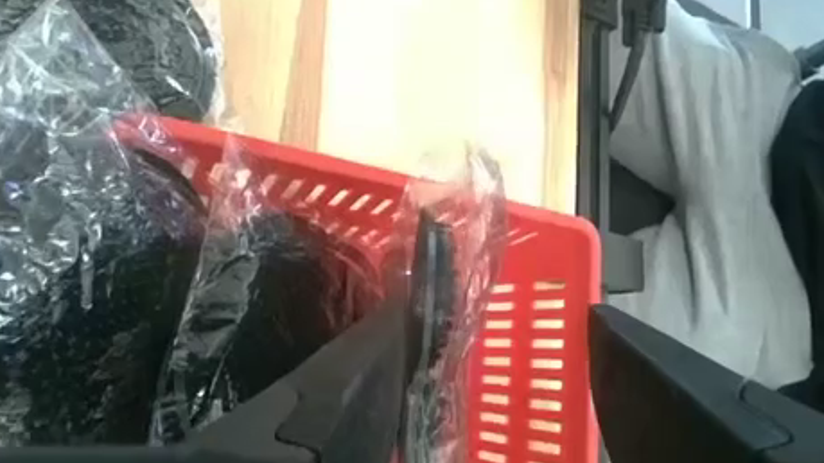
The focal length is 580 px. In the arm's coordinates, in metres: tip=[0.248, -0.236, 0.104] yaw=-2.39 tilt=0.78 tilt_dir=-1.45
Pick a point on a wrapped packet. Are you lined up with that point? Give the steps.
Wrapped packet: at (438, 332)
Going straight down, the gripper lands at: (315, 354)
Error right in the picture ≈ -0.013 m, ignoring height (the point only appears right of the landing spot because of the viewpoint)
Error up in the picture ≈ -0.001 m
Picture right, in the arm's axes = (cos(yaw), sin(yaw)) = (cos(-2.39), sin(-2.39)) = (-0.731, -0.683)
Picture up, in the arm's axes = (-sin(yaw), cos(yaw)) = (0.683, -0.731)
Move = error right × picture right + error up × picture up = -0.013 × (-0.731, -0.683) + (-0.001) × (0.683, -0.731) = (0.009, 0.010) m
Target = tip + move = (0.248, -0.236) + (0.009, 0.010) = (0.257, -0.226) m
Length of the move = √(0.009² + 0.010²) = 0.013 m
Lined up (within 0.02 m)? 0.013 < 0.02, so yes
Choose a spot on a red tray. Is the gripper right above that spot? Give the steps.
Red tray: at (528, 305)
Going straight down, the gripper lands at: (315, 354)
Error right in the picture ≈ 0.071 m
Error up in the picture ≈ 0.019 m
Picture right, in the arm's axes = (cos(yaw), sin(yaw)) = (cos(-2.39), sin(-2.39)) = (-0.731, -0.683)
Picture up, in the arm's axes = (-sin(yaw), cos(yaw)) = (0.683, -0.731)
Move = error right × picture right + error up × picture up = 0.071 × (-0.731, -0.683) + 0.019 × (0.683, -0.731) = (-0.039, -0.062) m
Target = tip + move = (0.248, -0.236) + (-0.039, -0.062) = (0.209, -0.298) m
Length of the move = √((-0.039)² + (-0.062)²) = 0.073 m
Lined up (within 0.02 m)? 0.073 ≥ 0.02, so no
